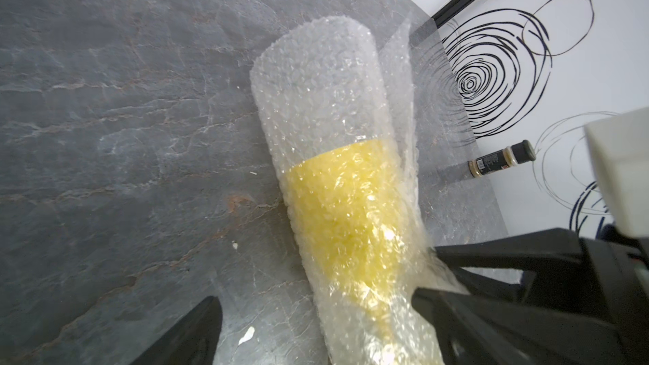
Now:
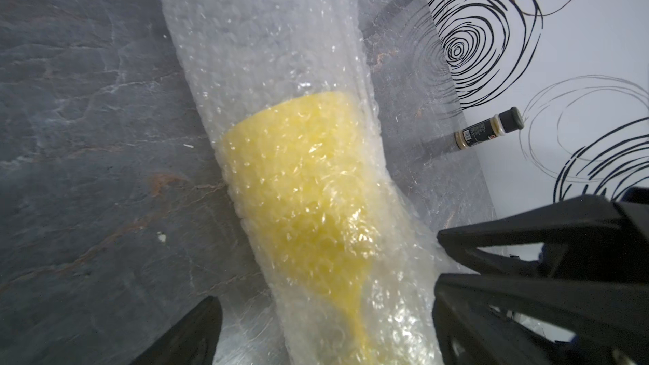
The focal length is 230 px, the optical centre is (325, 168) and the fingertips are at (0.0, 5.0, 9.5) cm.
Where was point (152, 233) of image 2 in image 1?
[228, 242]
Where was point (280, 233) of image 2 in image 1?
[332, 247]
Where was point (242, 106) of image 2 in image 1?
[312, 150]
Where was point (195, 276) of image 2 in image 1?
[257, 279]
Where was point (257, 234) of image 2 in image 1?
[312, 247]
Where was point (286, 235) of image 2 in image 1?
[337, 249]
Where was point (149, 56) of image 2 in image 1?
[228, 103]
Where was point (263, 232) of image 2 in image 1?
[318, 245]
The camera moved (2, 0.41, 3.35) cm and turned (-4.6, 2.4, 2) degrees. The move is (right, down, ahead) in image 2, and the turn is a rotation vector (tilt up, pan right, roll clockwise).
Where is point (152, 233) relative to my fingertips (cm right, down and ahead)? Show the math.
In image 1: (228, 242)
Lens distortion: small
With the camera's turn undone = (228, 242) rotated by (4.6, -2.4, -2) degrees = (221, 227)
Disparity in x = 221 - 152 = 69 px
Pixels from centre = 221 - 325 = -104 px
Depth = (focal length * move right - pixels from centre * move ahead) / disparity = (230 * 2 - (-104) * 3.35) / 69 = (460 - (-348.4)) / 69 = 808.4 / 69 = 11.7 cm
Right of the camera = (x - centre x) * depth / focal length = (152 - 325) * 11.7 / 230 = -8.8 cm
Down from the camera = (y - centre y) * depth / focal length = (233 - 168) * 11.7 / 230 = 3.3 cm
From the fingertips = (right, down, depth) - fingertips = (-8.8, 3.3, 11.7) - (0.0, 5.0, 9.5) = (-8.8, -1.7, 2.2) cm
If I closed now, would that point be between the fingertips? no
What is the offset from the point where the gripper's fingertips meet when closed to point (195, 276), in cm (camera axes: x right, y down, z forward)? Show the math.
In image 1: (257, 279)
Lens distortion: small
With the camera's turn undone = (257, 279) rotated by (4.6, -2.4, -2) degrees = (253, 261)
Disparity in x = 253 - 195 = 58 px
Pixels from centre = 253 - 325 = -72 px
Depth = (focal length * move right - pixels from centre * move ahead) / disparity = (230 * 2 - (-72) * 3.35) / 58 = (460 - (-241.2)) / 58 = 701.2 / 58 = 12.1 cm
Right of the camera ~ -6.9 cm
Down from the camera ~ 5.4 cm
From the fingertips = (right, down, depth) - fingertips = (-6.9, 5.4, 12.1) - (0.0, 5.0, 9.5) = (-6.9, 0.4, 2.6) cm
If I closed now, would that point be between the fingertips? no
